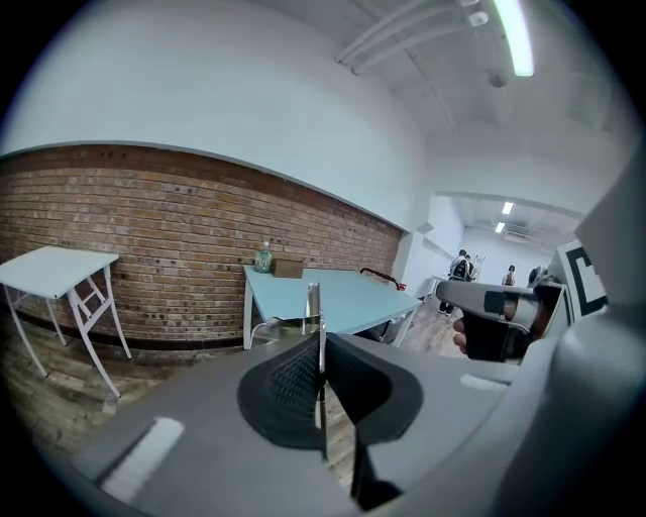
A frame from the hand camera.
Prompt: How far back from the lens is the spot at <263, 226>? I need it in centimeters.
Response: Roughly 103.2 centimeters

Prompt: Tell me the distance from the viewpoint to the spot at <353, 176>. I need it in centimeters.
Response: Roughly 119.3 centimeters

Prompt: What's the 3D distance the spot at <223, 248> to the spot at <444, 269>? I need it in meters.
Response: Roughly 5.968 meters

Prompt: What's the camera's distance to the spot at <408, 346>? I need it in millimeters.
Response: Roughly 1638 millimeters

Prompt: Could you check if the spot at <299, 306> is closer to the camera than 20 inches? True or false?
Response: False

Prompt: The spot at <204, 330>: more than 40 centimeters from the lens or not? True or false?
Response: True

